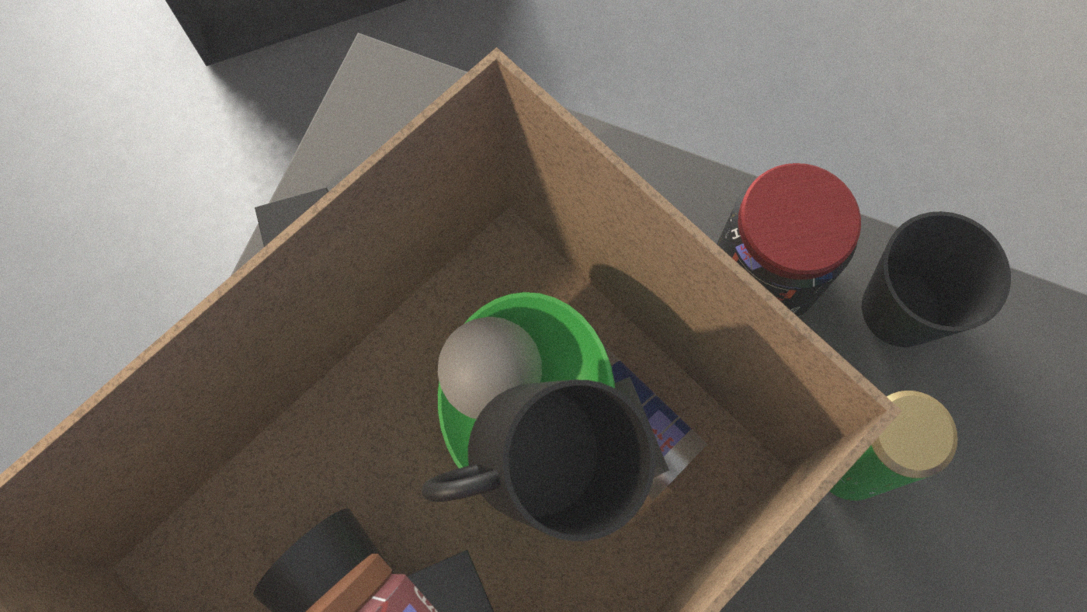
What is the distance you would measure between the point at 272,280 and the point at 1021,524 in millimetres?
543

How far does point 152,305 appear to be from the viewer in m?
1.72

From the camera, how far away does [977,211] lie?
1769mm

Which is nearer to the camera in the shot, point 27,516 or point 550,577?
point 27,516

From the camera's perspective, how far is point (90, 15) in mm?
1892

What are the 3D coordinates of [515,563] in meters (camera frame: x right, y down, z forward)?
(-0.020, 0.181, 0.695)

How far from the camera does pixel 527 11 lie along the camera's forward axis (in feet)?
6.21

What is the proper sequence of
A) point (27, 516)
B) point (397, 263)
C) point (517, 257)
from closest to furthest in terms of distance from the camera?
point (27, 516)
point (397, 263)
point (517, 257)

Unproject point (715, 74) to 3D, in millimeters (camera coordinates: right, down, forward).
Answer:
(323, -434, 1852)

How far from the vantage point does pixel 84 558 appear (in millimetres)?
643

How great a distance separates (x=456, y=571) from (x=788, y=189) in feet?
1.07

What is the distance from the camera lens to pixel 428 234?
68.7 centimetres

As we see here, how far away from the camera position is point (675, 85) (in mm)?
1845

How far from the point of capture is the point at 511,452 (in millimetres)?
591

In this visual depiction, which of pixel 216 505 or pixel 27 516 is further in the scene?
pixel 216 505

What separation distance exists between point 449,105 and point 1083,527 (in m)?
0.54

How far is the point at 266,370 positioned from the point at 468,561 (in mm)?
184
